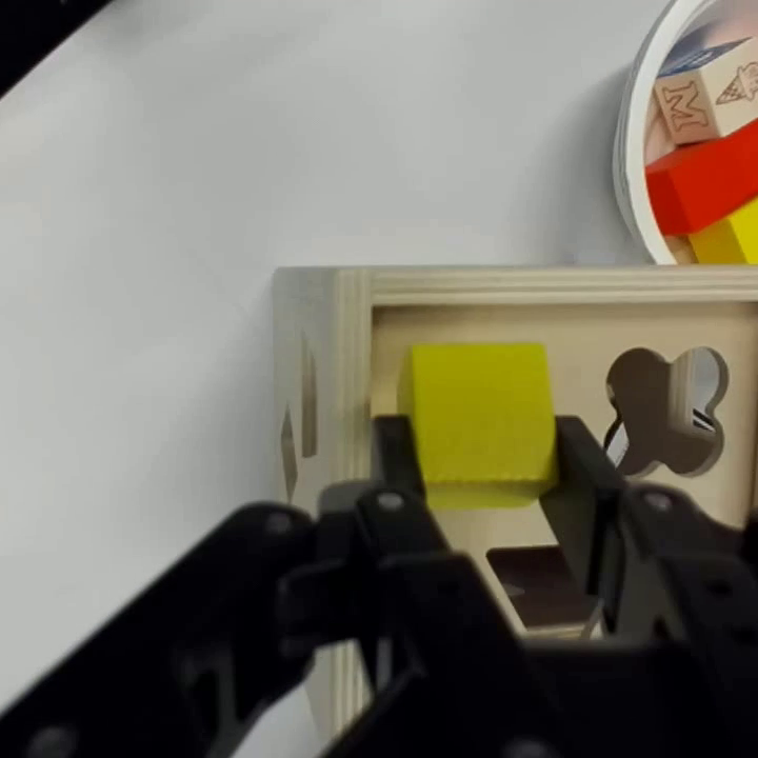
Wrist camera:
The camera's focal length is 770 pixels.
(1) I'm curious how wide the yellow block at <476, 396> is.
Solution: 30 millimetres
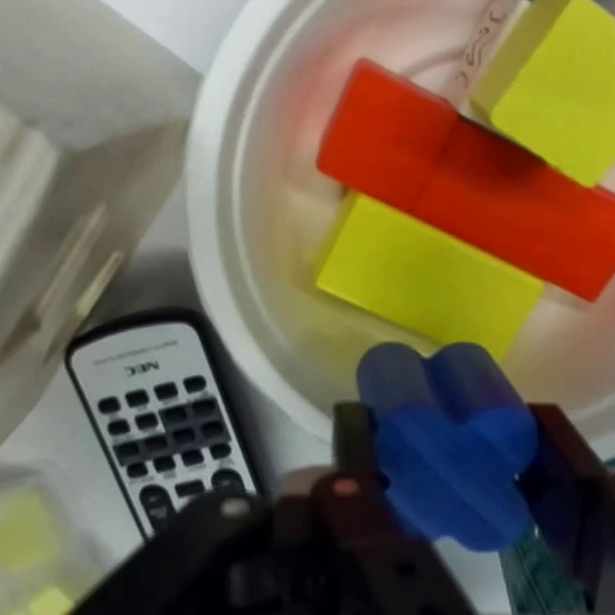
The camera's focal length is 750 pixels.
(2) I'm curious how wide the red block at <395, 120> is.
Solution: 29 millimetres
